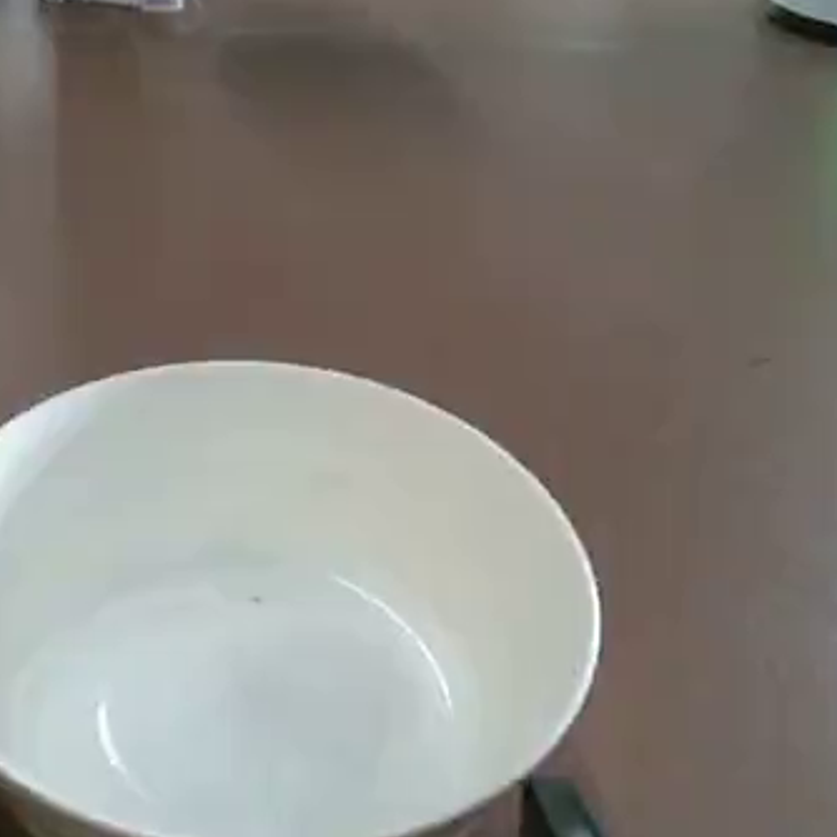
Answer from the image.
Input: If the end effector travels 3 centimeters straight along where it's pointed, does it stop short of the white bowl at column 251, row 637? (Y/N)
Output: Y
